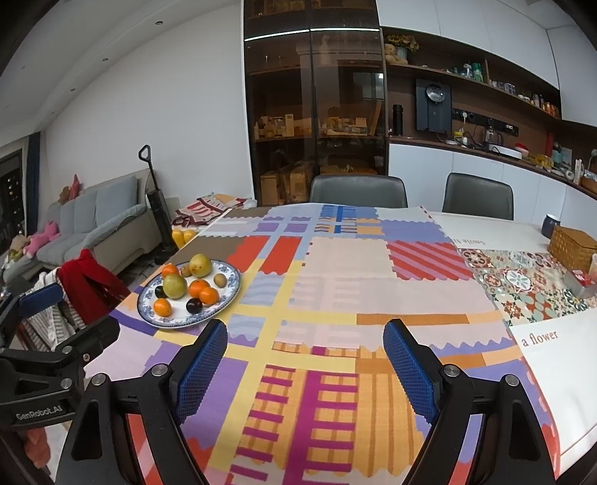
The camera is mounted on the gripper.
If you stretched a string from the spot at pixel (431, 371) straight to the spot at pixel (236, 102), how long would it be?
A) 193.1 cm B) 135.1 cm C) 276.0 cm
A)
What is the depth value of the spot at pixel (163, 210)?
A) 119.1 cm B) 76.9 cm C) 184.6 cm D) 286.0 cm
C)
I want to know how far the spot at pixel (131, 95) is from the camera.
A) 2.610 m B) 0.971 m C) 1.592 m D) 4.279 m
C)
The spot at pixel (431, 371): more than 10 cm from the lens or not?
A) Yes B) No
B)
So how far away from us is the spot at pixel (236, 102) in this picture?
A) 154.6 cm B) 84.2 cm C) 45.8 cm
A)
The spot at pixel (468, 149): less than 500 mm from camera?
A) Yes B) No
B)
